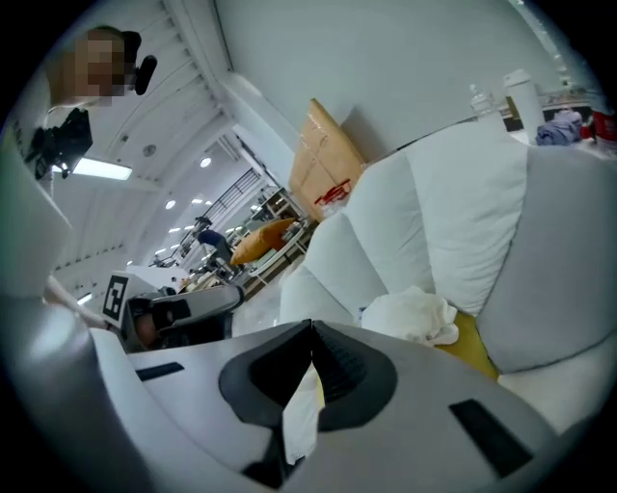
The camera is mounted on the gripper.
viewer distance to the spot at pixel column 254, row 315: 1.85m.
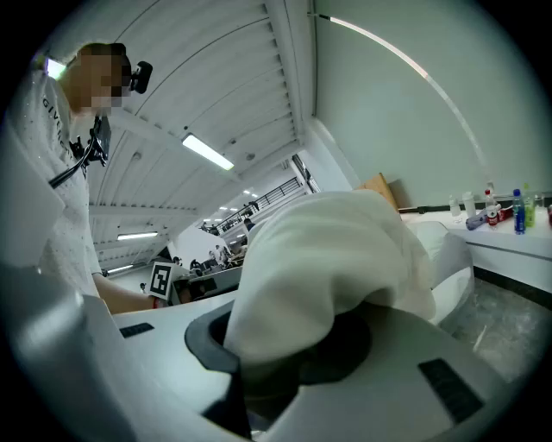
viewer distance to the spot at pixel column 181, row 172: 2.30m.
